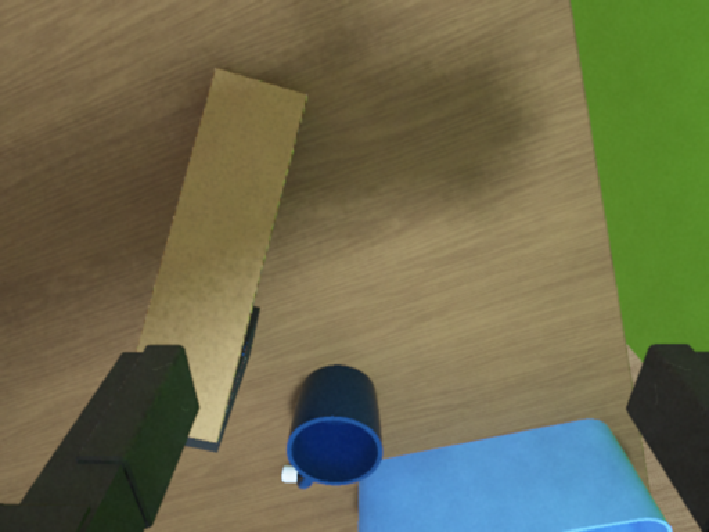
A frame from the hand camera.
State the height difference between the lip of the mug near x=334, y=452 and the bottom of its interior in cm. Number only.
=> 5.9
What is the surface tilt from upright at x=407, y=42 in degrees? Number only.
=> 90
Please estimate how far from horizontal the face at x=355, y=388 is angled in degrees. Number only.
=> 86
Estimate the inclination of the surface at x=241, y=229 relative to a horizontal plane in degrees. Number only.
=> 31
